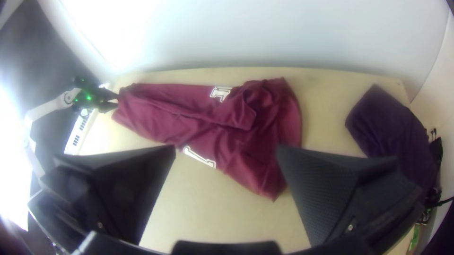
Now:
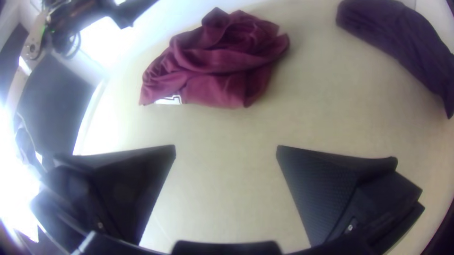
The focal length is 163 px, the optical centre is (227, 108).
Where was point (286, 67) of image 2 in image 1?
hidden
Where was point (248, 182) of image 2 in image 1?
[246, 238]
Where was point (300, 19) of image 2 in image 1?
[316, 107]
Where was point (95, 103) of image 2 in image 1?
hidden
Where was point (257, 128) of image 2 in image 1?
[258, 205]
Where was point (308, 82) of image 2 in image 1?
hidden
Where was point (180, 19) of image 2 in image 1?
[198, 48]
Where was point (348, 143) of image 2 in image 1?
hidden
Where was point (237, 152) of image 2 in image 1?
[241, 218]
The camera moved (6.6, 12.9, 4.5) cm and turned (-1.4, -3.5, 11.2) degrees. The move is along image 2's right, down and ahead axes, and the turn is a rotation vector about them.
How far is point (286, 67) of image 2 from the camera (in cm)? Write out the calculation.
In image 1: hidden, so can't triangulate
Depth by eye ≈ 23.2 cm
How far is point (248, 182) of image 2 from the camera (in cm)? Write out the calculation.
In image 1: (246, 238)
Lens distortion: too large to triangulate
Depth by eye ≈ 18.2 cm
